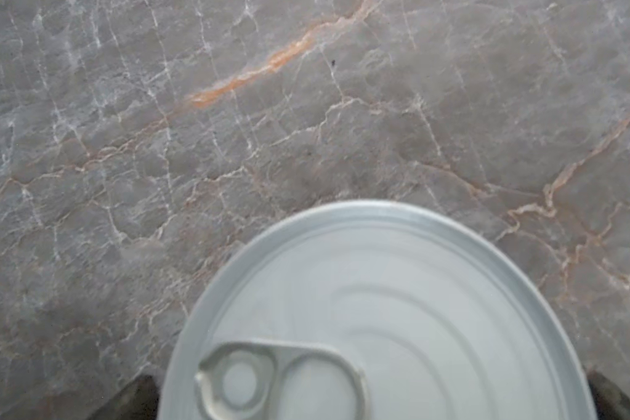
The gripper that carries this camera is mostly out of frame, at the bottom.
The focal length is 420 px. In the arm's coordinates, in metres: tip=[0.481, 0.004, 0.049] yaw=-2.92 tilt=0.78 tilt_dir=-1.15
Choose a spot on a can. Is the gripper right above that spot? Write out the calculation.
Can: pixel (377, 401)
Spot straight below the gripper: (361, 400)
Gap right in the picture ≈ 0.007 m
Gap up in the picture ≈ 0.005 m
Picture right, in the arm's axes = (cos(yaw), sin(yaw)) = (cos(-2.92), sin(-2.92)) = (-0.976, -0.220)
Picture up, in the arm's axes = (-sin(yaw), cos(yaw)) = (0.220, -0.976)
Move = gap right * picture right + gap up * picture up = 0.007 * (-0.976, -0.220) + 0.005 * (0.220, -0.976) = (-0.006, -0.006) m
New position = tip + move = (0.481, 0.004) + (-0.006, -0.006) = (0.475, -0.002) m
Distance to move = sqrt((-0.006)^2 + (-0.006)^2) = 0.008 m
Lined up (within 0.02 m)? 0.008 < 0.02, so yes
